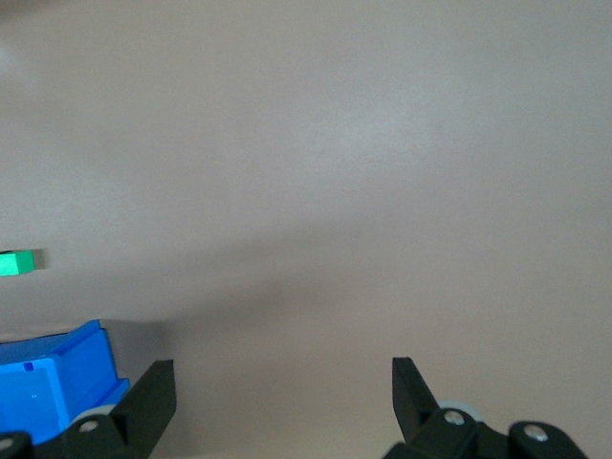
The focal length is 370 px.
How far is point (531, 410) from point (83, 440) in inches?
29.46

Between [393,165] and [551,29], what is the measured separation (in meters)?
0.304

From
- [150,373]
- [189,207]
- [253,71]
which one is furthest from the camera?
[189,207]

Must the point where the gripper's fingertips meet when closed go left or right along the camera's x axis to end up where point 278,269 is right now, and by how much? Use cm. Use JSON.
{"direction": "left", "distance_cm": 3.9}

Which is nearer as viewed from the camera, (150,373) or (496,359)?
(150,373)

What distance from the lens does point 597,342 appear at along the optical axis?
616mm

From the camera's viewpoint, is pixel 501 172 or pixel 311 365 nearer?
pixel 501 172

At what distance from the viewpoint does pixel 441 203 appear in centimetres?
59.2

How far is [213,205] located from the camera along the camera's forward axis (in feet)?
1.991

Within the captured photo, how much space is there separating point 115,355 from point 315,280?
0.383 meters

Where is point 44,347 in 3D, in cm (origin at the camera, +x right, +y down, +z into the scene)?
(-40.3, 17.8, 56.0)

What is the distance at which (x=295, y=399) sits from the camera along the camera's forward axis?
65.4cm

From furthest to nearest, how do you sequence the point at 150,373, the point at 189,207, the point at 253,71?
the point at 189,207 > the point at 253,71 > the point at 150,373

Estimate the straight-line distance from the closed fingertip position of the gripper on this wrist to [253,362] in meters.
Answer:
0.519

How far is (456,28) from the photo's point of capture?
0.551 m

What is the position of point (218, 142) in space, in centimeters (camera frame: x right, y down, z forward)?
(-14.4, -14.1, 59.1)

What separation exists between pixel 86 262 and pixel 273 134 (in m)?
0.389

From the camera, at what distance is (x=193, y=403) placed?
663 mm

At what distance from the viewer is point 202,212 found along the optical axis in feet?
2.000

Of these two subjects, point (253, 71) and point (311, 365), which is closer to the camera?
point (253, 71)

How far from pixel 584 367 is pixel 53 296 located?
925 millimetres

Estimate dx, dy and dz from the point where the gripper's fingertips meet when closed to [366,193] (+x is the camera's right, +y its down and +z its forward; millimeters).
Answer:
(104, -120, 431)

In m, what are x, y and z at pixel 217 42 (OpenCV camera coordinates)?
(-0.140, -0.291, 0.567)

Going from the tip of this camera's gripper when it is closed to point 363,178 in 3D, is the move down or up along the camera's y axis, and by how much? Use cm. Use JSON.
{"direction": "up", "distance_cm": 14.4}

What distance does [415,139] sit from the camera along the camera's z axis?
579 millimetres

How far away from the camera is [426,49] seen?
0.557 m

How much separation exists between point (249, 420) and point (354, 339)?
244mm
